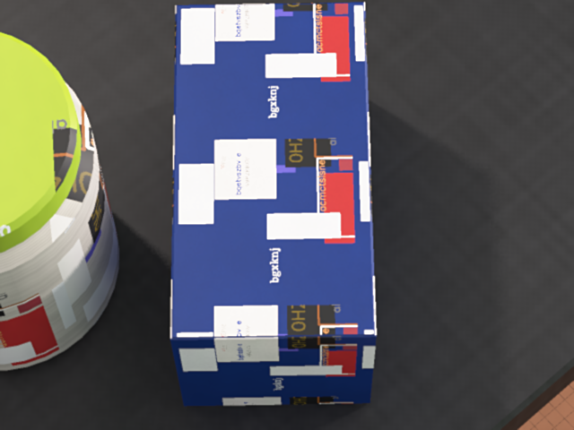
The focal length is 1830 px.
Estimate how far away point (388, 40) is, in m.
0.728
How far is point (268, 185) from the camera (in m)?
0.624
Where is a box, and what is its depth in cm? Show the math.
Pixel: (272, 205)
Endpoints: (173, 205), (372, 202)
Span in pixels = √((372 - 173)² + (205 - 202)²) = 199 px
Physical span ≈ 6.8 cm
Depth = focal length · physical span / span in pixels = 1830 · 6.8 / 199 = 62.5 cm
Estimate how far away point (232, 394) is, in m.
0.655
